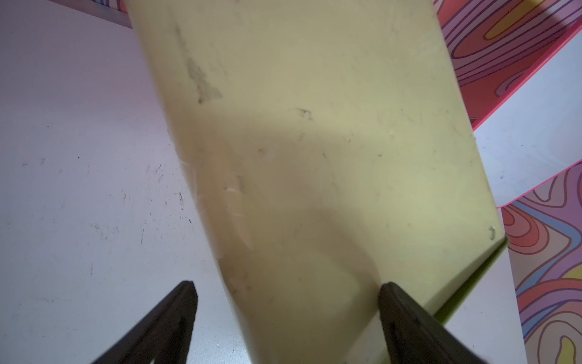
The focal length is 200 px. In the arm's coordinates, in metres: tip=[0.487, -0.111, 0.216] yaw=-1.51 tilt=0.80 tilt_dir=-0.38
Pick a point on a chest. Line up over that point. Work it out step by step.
Chest: at (314, 126)
Going straight down, the gripper lands at: (291, 294)
Gap right in the image ≈ 0.003 m
Gap up in the image ≈ 0.071 m
Image right, in the arm's axes = (cos(yaw), sin(yaw)) = (cos(-1.51), sin(-1.51)) = (0.061, -0.998)
Image up, in the arm's axes = (-sin(yaw), cos(yaw)) = (0.998, 0.061)
Move = gap right × image right + gap up × image up = 0.003 × (0.061, -0.998) + 0.071 × (0.998, 0.061) = (0.071, 0.001) m
Target = tip + move = (0.487, -0.111) + (0.071, 0.001) = (0.558, -0.110) m
Length of the move = √(0.071² + 0.001²) = 0.071 m
Lined up already (within 0.02 m)? 0.071 ≥ 0.02, so no
